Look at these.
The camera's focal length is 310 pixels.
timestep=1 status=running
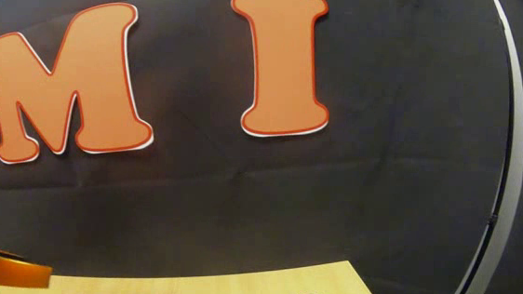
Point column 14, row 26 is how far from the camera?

roughly 383 millimetres

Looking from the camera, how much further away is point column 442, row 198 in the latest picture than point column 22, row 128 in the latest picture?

roughly 189 millimetres

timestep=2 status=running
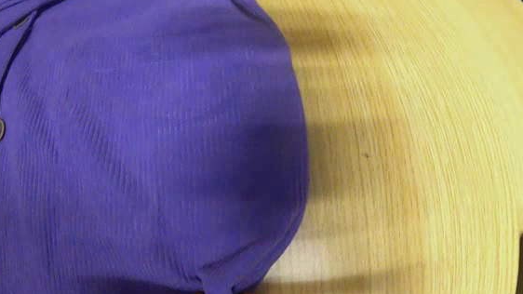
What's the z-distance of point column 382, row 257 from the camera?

roughly 135 millimetres

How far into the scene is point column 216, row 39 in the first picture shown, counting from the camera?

roughly 463 millimetres

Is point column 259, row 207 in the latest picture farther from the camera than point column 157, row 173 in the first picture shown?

nope

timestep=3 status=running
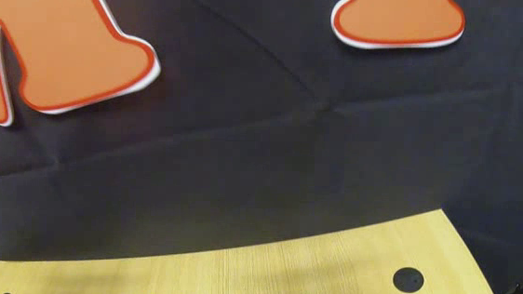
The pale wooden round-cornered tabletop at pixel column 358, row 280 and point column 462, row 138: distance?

roughly 295 millimetres

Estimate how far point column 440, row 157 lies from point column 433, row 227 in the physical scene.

roughly 204 millimetres

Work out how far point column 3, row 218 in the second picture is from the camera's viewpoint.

roughly 121 millimetres

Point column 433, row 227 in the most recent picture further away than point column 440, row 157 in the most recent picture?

yep

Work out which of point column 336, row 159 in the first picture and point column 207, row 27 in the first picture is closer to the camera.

point column 207, row 27 in the first picture

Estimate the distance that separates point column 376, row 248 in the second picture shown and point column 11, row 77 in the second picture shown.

roughly 262 millimetres

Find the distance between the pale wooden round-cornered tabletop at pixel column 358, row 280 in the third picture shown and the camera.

roughly 424 millimetres

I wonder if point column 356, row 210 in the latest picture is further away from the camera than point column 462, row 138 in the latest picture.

yep

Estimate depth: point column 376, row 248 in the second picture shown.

roughly 137 millimetres

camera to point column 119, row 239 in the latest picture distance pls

roughly 450 millimetres

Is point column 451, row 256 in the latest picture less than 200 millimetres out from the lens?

nope

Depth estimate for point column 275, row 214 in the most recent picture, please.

roughly 440 millimetres

